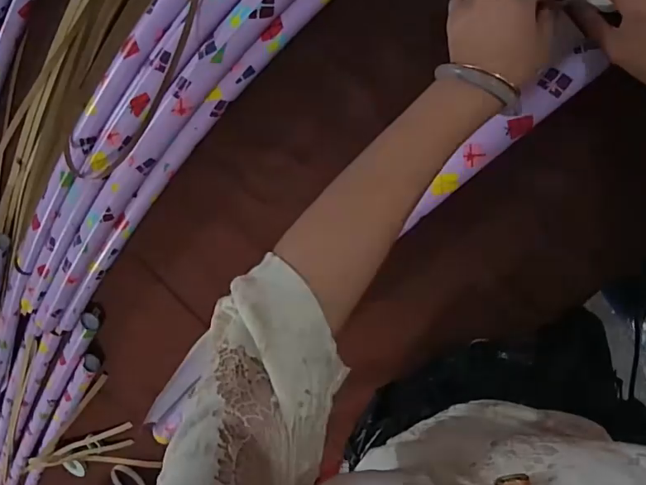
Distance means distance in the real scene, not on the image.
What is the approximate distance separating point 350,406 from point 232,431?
277 mm

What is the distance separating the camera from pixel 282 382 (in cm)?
26.4

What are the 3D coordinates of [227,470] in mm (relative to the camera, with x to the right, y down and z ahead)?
(-50, 108, 227)

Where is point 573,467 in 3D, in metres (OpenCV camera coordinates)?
(0.120, 0.109, 0.208)

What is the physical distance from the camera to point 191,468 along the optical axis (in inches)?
9.01

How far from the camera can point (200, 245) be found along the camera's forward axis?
554 millimetres

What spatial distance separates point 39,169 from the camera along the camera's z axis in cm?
55.5

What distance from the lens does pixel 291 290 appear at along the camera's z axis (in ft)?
0.941

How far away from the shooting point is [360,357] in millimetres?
503

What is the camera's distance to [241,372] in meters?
0.265

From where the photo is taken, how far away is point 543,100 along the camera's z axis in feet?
1.200

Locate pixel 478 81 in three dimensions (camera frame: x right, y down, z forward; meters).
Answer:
(0.101, -0.111, 0.319)

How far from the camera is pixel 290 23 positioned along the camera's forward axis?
1.317 feet
